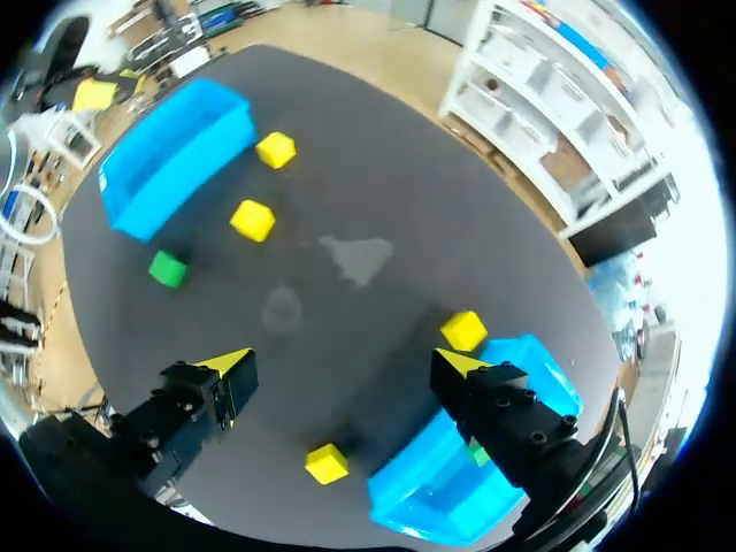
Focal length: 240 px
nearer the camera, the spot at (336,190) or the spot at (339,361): The spot at (339,361).
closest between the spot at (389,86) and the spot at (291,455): The spot at (291,455).
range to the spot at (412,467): 0.158 m.
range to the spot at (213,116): 0.305 m.
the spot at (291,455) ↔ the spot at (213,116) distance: 0.506 m.
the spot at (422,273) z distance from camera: 0.253 m.
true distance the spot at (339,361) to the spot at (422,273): 0.126 m.
